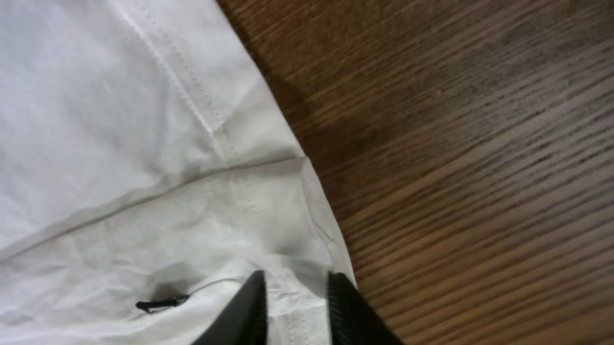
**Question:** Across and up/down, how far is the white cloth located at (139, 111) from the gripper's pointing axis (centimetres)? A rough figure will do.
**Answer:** 5cm to the left, 5cm up

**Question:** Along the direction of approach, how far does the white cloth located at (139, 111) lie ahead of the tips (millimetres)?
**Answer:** 29mm

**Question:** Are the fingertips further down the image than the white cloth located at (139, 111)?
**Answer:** yes

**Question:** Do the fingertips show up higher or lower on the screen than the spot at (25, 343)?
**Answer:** higher

